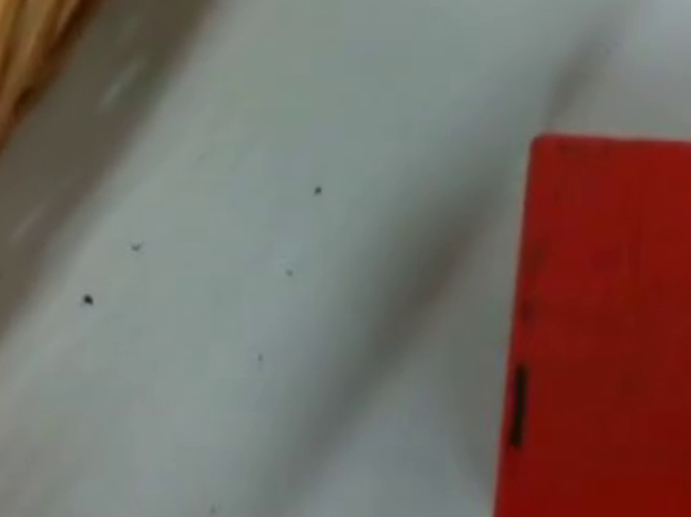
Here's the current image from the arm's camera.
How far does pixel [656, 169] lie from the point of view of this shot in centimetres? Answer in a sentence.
It's 12.5 centimetres away.

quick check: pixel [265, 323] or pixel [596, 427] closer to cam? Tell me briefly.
Looks like pixel [596, 427].

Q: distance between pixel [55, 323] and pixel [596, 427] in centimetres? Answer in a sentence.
It's about 9.0 centimetres.

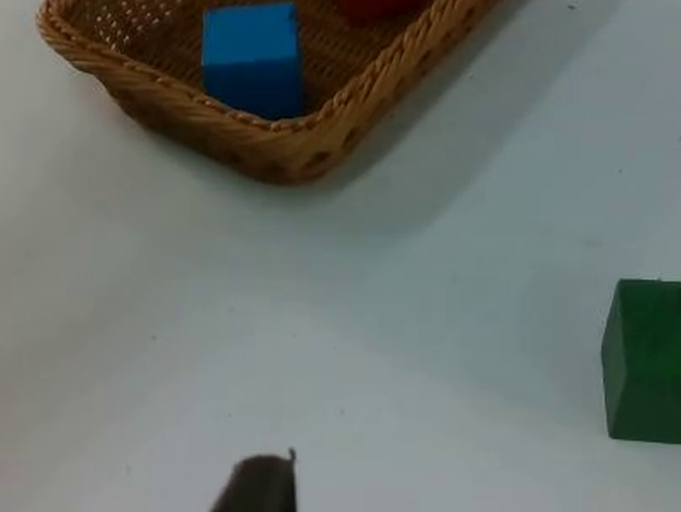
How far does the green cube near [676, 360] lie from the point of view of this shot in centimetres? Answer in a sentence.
It's 40.4 centimetres away.

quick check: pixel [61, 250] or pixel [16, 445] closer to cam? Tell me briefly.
Looks like pixel [16, 445].

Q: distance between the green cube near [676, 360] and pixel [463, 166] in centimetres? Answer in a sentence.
It's about 18.0 centimetres.

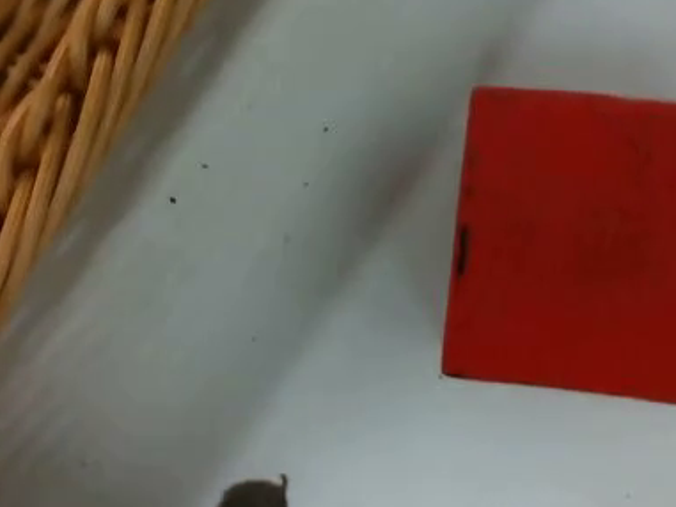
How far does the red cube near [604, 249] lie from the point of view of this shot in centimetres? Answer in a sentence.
It's 17.4 centimetres away.

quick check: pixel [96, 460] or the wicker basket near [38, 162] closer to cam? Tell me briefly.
Looks like the wicker basket near [38, 162].

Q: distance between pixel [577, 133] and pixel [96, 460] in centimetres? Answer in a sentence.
It's about 12.7 centimetres.

